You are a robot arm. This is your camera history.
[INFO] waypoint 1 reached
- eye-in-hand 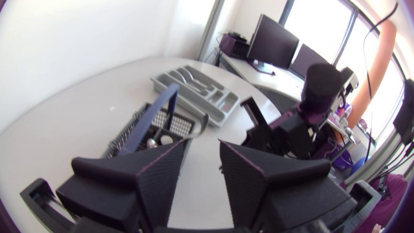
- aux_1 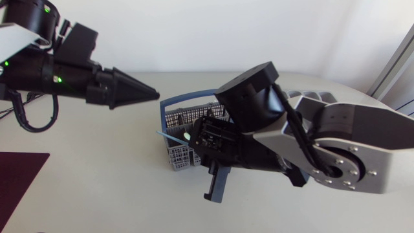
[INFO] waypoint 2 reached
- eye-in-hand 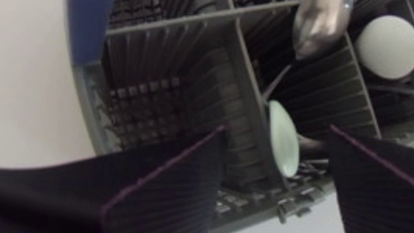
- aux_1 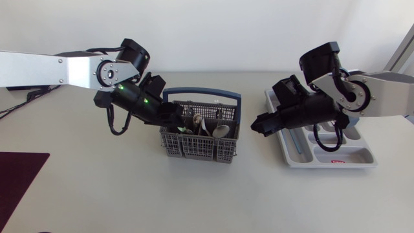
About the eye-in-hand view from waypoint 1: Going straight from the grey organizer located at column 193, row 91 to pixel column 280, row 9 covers 207 cm.
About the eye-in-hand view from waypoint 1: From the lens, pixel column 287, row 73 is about 187 cm away.
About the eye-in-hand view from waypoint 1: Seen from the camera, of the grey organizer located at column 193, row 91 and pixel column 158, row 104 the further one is the grey organizer located at column 193, row 91.
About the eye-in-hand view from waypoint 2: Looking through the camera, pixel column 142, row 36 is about 13 cm away.
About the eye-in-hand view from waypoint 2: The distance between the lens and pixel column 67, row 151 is 22 cm.
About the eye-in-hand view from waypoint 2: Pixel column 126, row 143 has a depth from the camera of 22 cm.
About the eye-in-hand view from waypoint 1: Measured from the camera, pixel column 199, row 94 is 62 cm away.
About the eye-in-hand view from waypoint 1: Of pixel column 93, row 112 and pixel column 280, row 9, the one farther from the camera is pixel column 280, row 9.
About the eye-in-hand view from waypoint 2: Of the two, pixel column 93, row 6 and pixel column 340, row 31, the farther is pixel column 340, row 31.
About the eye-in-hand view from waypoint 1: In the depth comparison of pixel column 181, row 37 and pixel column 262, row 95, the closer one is pixel column 262, row 95.
